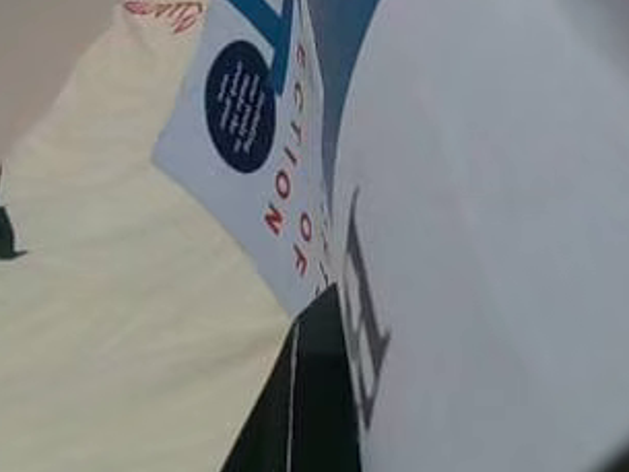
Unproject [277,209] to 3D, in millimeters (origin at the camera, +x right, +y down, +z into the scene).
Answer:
(-8, -6, 173)

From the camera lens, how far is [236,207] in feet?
0.61

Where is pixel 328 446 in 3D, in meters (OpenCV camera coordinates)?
(0.001, 0.018, 0.071)

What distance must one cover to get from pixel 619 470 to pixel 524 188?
1.8cm

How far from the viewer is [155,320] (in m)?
0.40

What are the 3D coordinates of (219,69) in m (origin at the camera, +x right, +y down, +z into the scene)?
(-0.021, -0.037, 0.183)

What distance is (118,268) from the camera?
17.40 inches

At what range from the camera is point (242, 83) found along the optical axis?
0.18 m

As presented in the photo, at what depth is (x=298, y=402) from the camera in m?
0.07

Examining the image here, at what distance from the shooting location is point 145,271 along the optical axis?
430mm

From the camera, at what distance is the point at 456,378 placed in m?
0.06

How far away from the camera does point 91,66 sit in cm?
68.0

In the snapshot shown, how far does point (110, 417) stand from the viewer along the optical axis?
362 millimetres

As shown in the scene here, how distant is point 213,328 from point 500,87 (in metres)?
0.33
